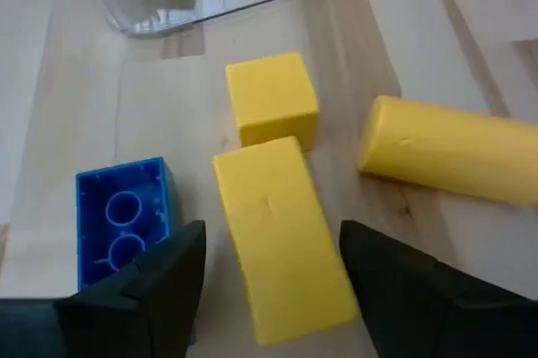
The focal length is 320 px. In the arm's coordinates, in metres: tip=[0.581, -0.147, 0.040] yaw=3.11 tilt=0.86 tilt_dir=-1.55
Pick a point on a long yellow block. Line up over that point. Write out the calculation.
Long yellow block: pixel (285, 239)
Going straight down, the gripper lands at: (272, 238)
Offset right in the image ~ 0.003 m
Offset up in the image ~ -0.005 m
Image right, in the arm's axes = (cos(yaw), sin(yaw)) = (cos(3.11), sin(3.11)) = (-1.000, 0.032)
Image up, in the arm's axes = (-sin(yaw), cos(yaw)) = (-0.032, -1.000)
Move = offset right * image right + offset up * image up = 0.003 * (-1.000, 0.032) + (-0.005) * (-0.032, -1.000) = (-0.003, 0.005) m
Target = tip + move = (0.581, -0.147) + (-0.003, 0.005) = (0.578, -0.142) m
Length of the move = sqrt((-0.003)**2 + 0.005**2) = 0.006 m
Already lined up (within 0.02 m)? 0.006 < 0.02, so yes
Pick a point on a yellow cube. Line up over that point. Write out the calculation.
Yellow cube: pixel (269, 94)
Going straight down, the gripper lands at: (272, 238)
Offset right in the image ~ 0.000 m
Offset up in the image ~ 0.049 m
Image right, in the arm's axes = (cos(yaw), sin(yaw)) = (cos(3.11), sin(3.11)) = (-1.000, 0.032)
Image up, in the arm's axes = (-sin(yaw), cos(yaw)) = (-0.032, -1.000)
Move = offset right * image right + offset up * image up = 0.000 * (-1.000, 0.032) + 0.049 * (-0.032, -1.000) = (-0.002, -0.049) m
Target = tip + move = (0.581, -0.147) + (-0.002, -0.049) = (0.579, -0.196) m
Length of the move = sqrt((-0.002)**2 + (-0.049)**2) = 0.049 m
Already lined up (within 0.02 m)? 0.049 >= 0.02, so no
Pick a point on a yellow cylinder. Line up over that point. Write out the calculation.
Yellow cylinder: pixel (448, 149)
Going straight down, the gripper lands at: (272, 238)
Offset right in the image ~ 0.062 m
Offset up in the image ~ 0.027 m
Image right, in the arm's axes = (cos(yaw), sin(yaw)) = (cos(3.11), sin(3.11)) = (-1.000, 0.032)
Image up, in the arm's axes = (-sin(yaw), cos(yaw)) = (-0.032, -1.000)
Move = offset right * image right + offset up * image up = 0.062 * (-1.000, 0.032) + 0.027 * (-0.032, -1.000) = (-0.063, -0.025) m
Target = tip + move = (0.581, -0.147) + (-0.063, -0.025) = (0.518, -0.172) m
Length of the move = sqrt((-0.063)**2 + (-0.025)**2) = 0.068 m
Already lined up (within 0.02 m)? 0.068 >= 0.02, so no
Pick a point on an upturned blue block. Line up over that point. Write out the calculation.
Upturned blue block: pixel (121, 215)
Going straight down, the gripper lands at: (272, 238)
Offset right in the image ~ -0.055 m
Offset up in the image ~ 0.010 m
Image right, in the arm's axes = (cos(yaw), sin(yaw)) = (cos(3.11), sin(3.11)) = (-1.000, 0.032)
Image up, in the arm's axes = (-sin(yaw), cos(yaw)) = (-0.032, -1.000)
Move = offset right * image right + offset up * image up = -0.055 * (-1.000, 0.032) + 0.010 * (-0.032, -1.000) = (0.055, -0.012) m
Target = tip + move = (0.581, -0.147) + (0.055, -0.012) = (0.636, -0.159) m
Length of the move = sqrt(0.055**2 + (-0.012)**2) = 0.056 m
Already lined up (within 0.02 m)? 0.056 >= 0.02, so no
